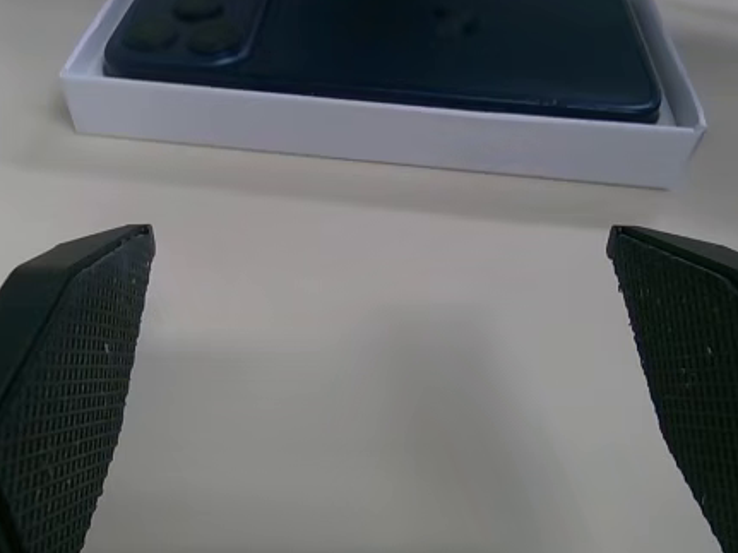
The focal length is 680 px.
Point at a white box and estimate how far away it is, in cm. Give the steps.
Pixel: (372, 129)
Edge pixels: (89, 27), (689, 83)
Span in pixels = √((689 − 89)² + (83 − 27)²) = 603 px
Physical span ≈ 17.2 cm
Distance from the camera = focal length × physical span / span in pixels = 680 × 17.2 / 603 = 19.4 cm
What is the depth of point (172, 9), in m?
0.20
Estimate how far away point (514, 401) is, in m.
0.13
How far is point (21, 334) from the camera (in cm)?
6.5
